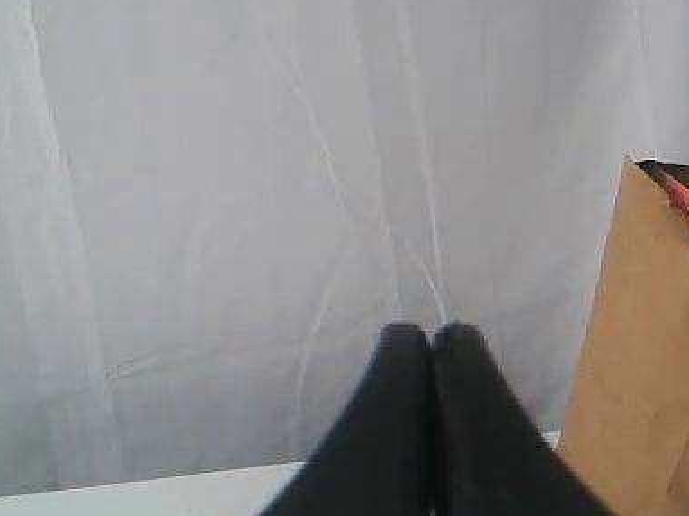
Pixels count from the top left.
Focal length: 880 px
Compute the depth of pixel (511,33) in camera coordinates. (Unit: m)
~0.774 m
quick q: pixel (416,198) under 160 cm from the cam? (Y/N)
Y
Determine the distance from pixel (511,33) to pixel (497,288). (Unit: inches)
~9.4 in
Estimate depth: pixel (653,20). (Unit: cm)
~78.1 cm
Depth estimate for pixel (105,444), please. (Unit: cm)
~86.0 cm
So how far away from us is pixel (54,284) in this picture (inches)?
~32.1 in
